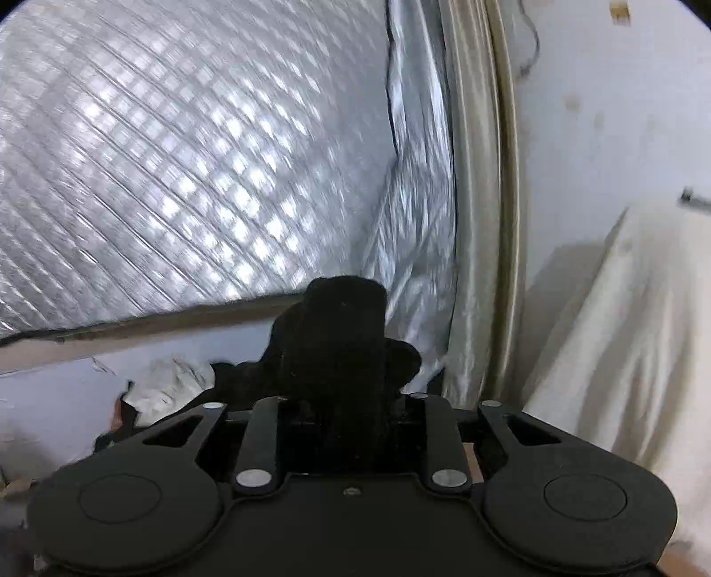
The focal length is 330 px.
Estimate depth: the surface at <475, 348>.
approx. 106 centimeters
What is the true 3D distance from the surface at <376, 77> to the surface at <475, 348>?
approx. 90 centimeters
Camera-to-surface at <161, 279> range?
approx. 60 centimeters
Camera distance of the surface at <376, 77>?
approx. 75 centimeters
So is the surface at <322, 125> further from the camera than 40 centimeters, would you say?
yes
